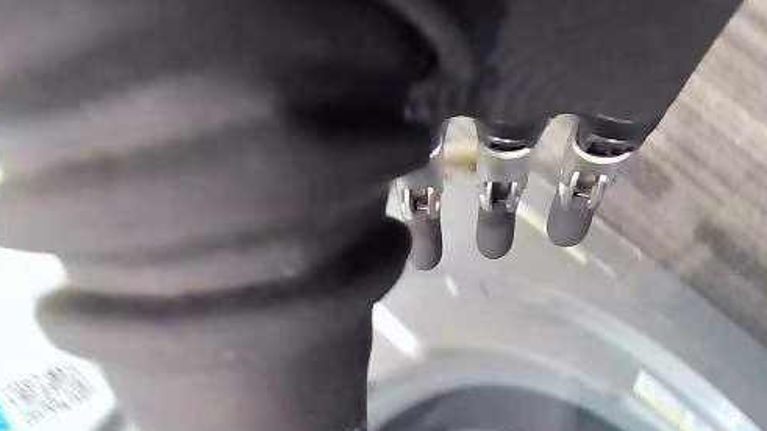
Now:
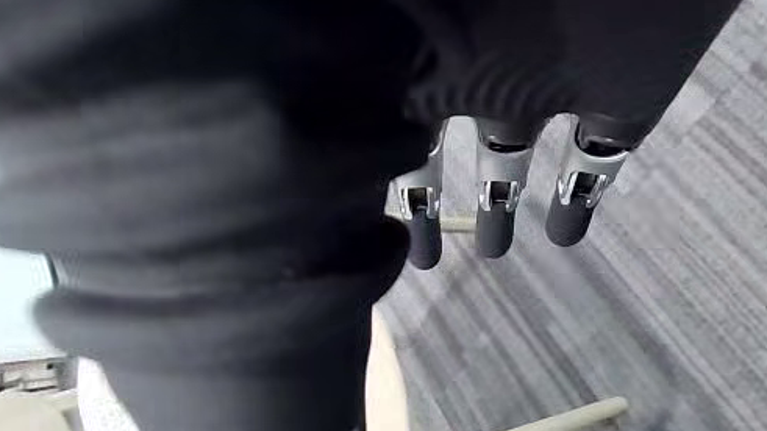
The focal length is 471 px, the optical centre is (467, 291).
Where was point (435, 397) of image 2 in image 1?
hidden
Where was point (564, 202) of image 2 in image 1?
on the gripper
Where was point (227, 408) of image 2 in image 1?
on the gripper
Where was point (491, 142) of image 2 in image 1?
on the gripper
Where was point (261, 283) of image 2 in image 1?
on the gripper
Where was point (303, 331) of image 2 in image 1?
on the gripper
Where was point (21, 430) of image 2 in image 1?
out of view
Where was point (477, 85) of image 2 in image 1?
on the gripper
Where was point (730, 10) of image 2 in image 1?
on the gripper
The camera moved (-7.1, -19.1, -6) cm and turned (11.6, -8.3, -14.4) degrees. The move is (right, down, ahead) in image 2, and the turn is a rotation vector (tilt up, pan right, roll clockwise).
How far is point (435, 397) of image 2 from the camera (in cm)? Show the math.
Same point in image 1: hidden, so can't triangulate
Estimated depth: about 95.2 cm
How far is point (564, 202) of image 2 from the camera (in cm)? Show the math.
Same point in image 1: it moves with the camera, so can't triangulate
Estimated depth: about 15.6 cm
